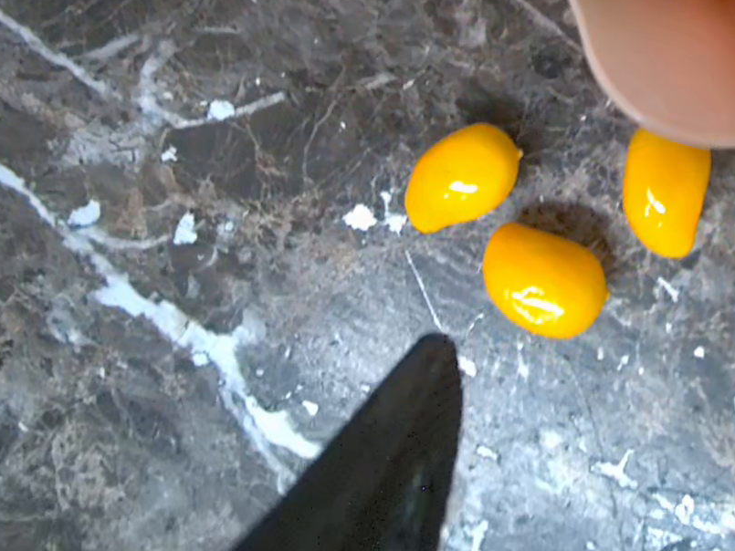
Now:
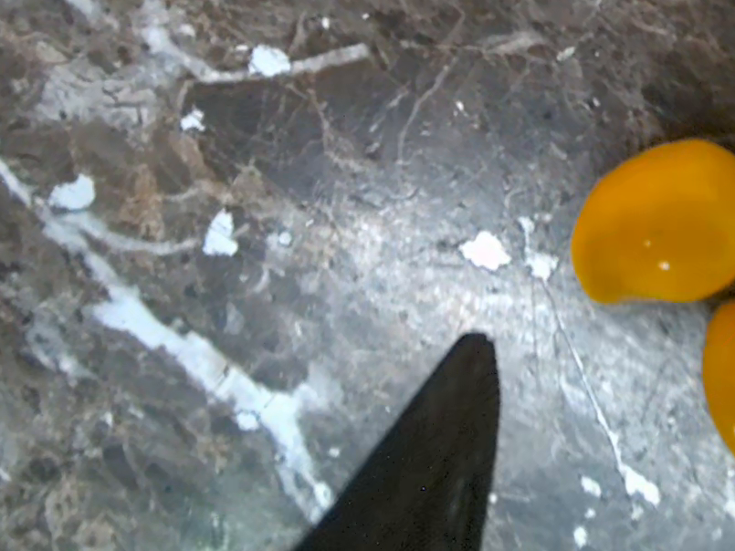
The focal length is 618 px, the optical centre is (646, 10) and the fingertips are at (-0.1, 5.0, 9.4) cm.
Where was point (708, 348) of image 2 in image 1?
[490, 253]
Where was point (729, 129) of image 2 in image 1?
[508, 120]
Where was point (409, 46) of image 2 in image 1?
[310, 90]
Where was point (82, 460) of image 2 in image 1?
[81, 406]
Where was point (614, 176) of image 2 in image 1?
[429, 153]
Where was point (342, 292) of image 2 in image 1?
[266, 258]
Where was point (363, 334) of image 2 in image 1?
[280, 285]
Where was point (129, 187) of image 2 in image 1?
[124, 204]
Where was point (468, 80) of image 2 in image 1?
[348, 108]
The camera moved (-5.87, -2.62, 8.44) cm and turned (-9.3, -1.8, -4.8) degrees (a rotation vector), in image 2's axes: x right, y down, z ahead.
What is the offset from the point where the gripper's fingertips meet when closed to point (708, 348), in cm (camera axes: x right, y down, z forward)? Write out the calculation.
Match in image 1: (490, 253)
Lens distortion: small
With the camera's turn undone = (490, 253) rotated by (9.3, 1.8, 4.8) degrees = (503, 130)
Parallax in y = 130 - 348 = -218 px
Pixels from centre = 130 - 10 = 120 px
Depth = (focal length × move down - pixels from centre × move ahead) / parallax = (618 × (-2.62) - 120 × 8.44) / (-218) = (-1619.16 - 1012.8) / (-218) = -2631.96 / (-218) = 12.1 cm
Right of the camera ≈ 1.2 cm
Down from the camera ≈ 6.2 cm
Offset = (right, down, depth) - fingertips = (1.2, 6.2, 12.1) - (-0.1, 5.0, 9.4) = (1.3, 1.2, 2.7) cm
Between the fingers? no
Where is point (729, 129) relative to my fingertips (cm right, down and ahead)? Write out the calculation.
Match in image 1: (508, 120)
Lens distortion: small
With the camera's turn undone = (508, 120) rotated by (9.3, 1.8, 4.8) degrees = (526, 7)
Parallax in x = 526 - 729 = -203 px
Pixels from centre = 526 - 646 = -120 px
Depth = (focal length × move right - pixels from centre × move ahead) / parallax = (618 × (-5.87) - (-120) × 8.44) / (-203) = (-3627.66 - (-1012.8)) / (-203) = -2614.86 / (-203) = 12.9 cm
Right of the camera ≈ 1.7 cm
Down from the camera ≈ 2.3 cm
Offset = (right, down, depth) - fingertips = (1.7, 2.3, 12.9) - (-0.1, 5.0, 9.4) = (1.8, -2.7, 3.5) cm
Between the fingers? no
